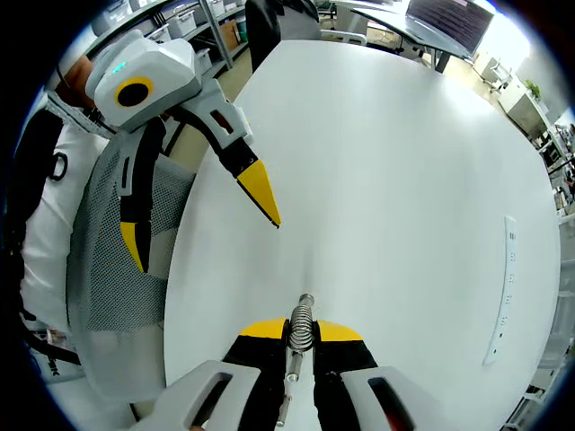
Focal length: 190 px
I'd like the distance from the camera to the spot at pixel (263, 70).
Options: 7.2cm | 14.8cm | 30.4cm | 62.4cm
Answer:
30.4cm
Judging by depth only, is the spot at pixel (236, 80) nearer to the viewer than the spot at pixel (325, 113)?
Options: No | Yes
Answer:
No
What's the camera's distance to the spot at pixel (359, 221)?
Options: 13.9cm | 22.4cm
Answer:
22.4cm
